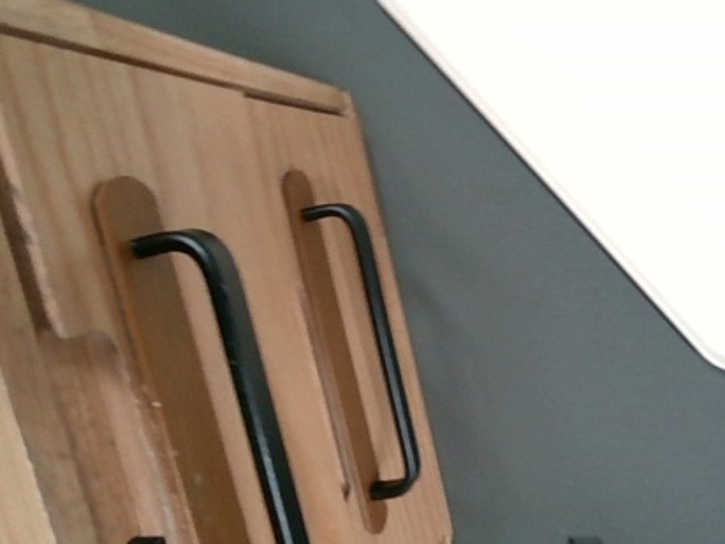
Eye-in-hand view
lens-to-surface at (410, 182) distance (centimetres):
48.9
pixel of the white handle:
Not found.
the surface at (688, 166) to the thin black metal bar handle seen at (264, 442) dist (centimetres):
33.5
